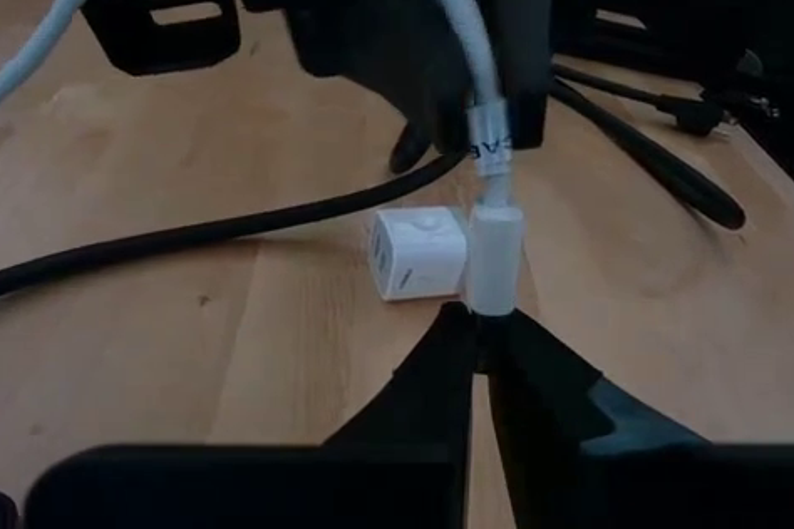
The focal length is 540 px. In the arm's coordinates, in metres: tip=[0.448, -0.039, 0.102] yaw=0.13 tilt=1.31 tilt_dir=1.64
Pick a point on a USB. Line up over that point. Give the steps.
USB: pixel (491, 253)
Going straight down, the gripper lands at: (475, 328)
Offset right in the image ≈ -0.003 m
Offset up in the image ≈ -0.004 m
Image right, in the arm's axes = (cos(yaw), sin(yaw)) = (cos(0.13), sin(0.13)) = (0.992, 0.130)
Image up, in the arm's axes = (-sin(yaw), cos(yaw)) = (-0.130, 0.992)
Move = offset right * image right + offset up * image up = -0.003 * (0.992, 0.130) + (-0.004) * (-0.130, 0.992) = (-0.002, -0.004) m
New position = tip + move = (0.448, -0.039) + (-0.002, -0.004) = (0.446, -0.043) m
Distance to move = sqrt((-0.002)^2 + (-0.004)^2) = 0.004 m
Lined up before the move (within 0.02 m)? 0.004 < 0.02, so yes
